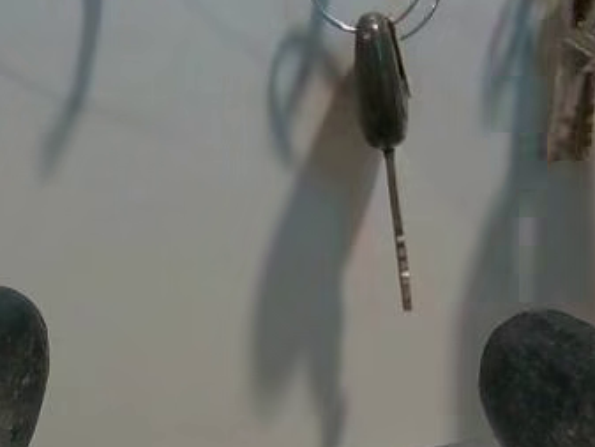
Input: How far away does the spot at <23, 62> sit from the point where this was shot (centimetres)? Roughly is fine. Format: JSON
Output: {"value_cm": 18}
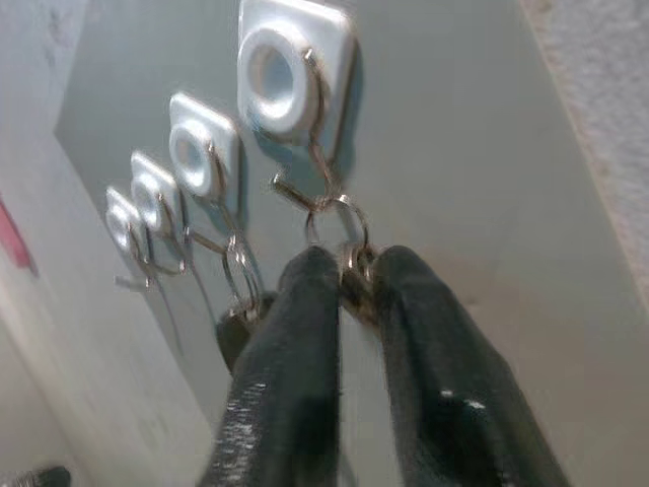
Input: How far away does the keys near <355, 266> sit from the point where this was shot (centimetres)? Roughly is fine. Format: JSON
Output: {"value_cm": 11}
